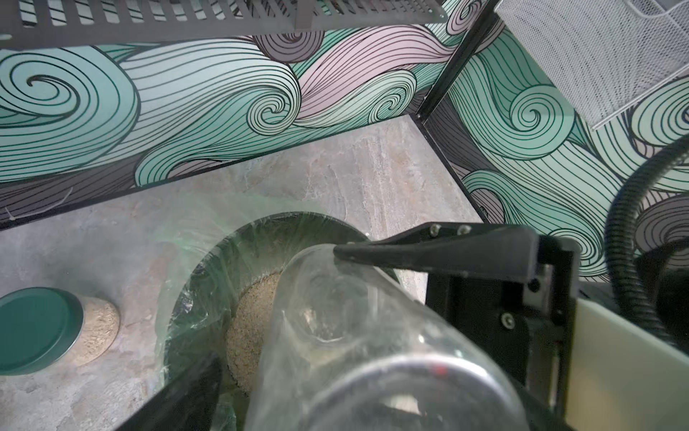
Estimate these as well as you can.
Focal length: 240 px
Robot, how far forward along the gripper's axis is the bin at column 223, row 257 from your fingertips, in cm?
Approximately 11.5cm

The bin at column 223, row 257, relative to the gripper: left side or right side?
Left

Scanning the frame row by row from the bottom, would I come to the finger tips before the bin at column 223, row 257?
Yes

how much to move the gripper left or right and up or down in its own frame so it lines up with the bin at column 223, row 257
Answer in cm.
Left 10.3cm; down 3.7cm

